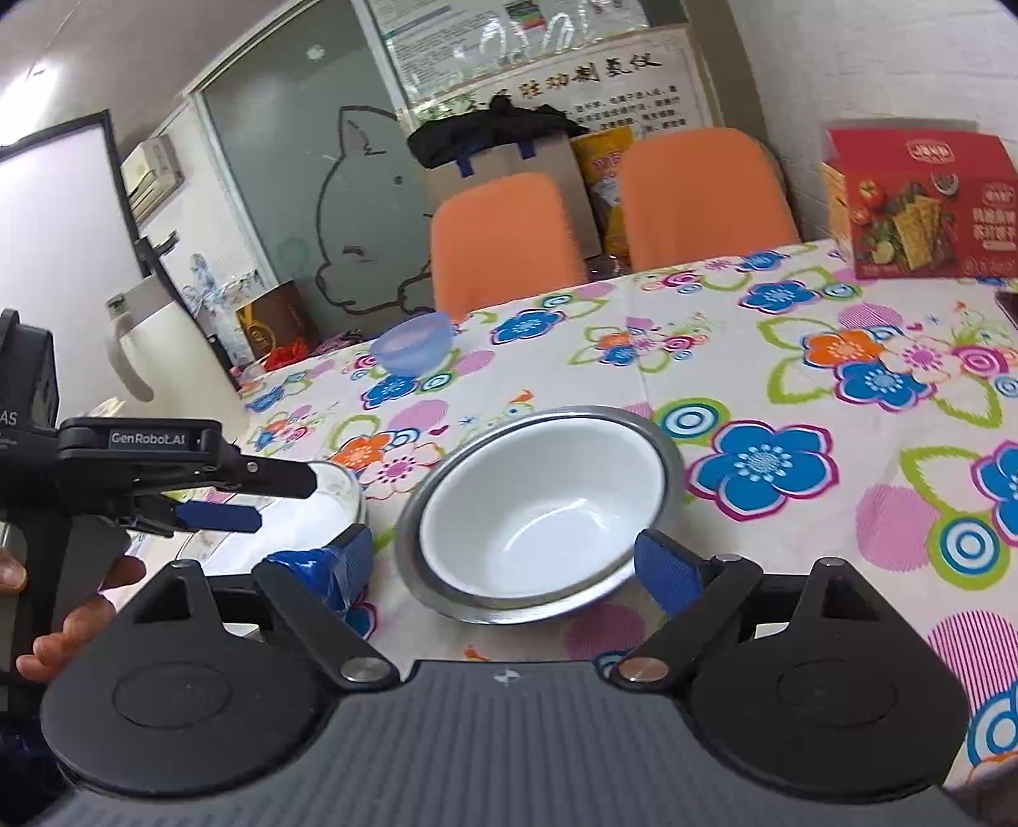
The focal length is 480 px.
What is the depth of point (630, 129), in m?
1.19
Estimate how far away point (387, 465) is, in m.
0.38
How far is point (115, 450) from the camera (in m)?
0.14
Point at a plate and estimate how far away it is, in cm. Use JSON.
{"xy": [331, 497], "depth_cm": 32.1}
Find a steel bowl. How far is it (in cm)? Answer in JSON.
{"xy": [662, 445], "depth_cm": 21.6}
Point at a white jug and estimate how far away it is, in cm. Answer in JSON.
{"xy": [147, 343], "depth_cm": 45.8}
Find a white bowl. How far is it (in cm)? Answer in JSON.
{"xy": [541, 509], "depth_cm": 27.2}
